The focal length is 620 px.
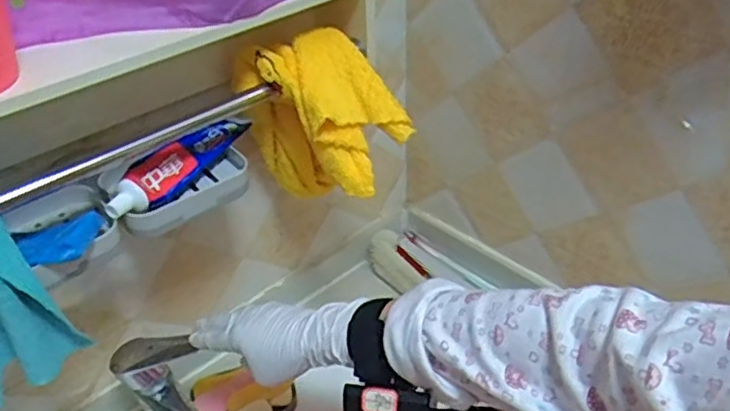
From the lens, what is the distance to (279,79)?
1.915 feet

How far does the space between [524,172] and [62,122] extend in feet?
1.749

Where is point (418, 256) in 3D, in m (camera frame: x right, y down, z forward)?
(0.081, 0.077, 0.951)

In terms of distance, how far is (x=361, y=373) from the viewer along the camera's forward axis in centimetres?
49.0

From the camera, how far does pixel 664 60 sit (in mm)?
594

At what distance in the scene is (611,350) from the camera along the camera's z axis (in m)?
0.347

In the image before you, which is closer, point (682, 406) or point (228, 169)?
point (682, 406)

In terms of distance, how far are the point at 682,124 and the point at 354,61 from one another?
1.064 feet

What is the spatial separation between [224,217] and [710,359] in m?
0.543

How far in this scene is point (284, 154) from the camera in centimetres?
68.8

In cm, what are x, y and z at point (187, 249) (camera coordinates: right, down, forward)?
(-20.8, 5.2, 73.0)

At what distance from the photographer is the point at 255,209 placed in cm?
79.5

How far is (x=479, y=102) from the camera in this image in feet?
2.602

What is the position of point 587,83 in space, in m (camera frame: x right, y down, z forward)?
(0.236, -0.130, 0.664)

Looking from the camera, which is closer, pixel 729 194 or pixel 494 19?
pixel 729 194

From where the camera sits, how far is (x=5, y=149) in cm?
62.7

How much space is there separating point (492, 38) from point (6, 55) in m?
0.505

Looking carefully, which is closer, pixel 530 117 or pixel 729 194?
pixel 729 194

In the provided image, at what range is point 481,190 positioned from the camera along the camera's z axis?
861 mm

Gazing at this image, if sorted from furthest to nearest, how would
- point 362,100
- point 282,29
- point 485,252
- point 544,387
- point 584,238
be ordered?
point 485,252 > point 584,238 > point 282,29 > point 362,100 > point 544,387

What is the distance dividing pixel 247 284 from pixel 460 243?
0.320m

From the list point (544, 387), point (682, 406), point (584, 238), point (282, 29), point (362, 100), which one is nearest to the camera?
point (682, 406)

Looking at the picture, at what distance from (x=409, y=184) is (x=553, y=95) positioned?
319 millimetres
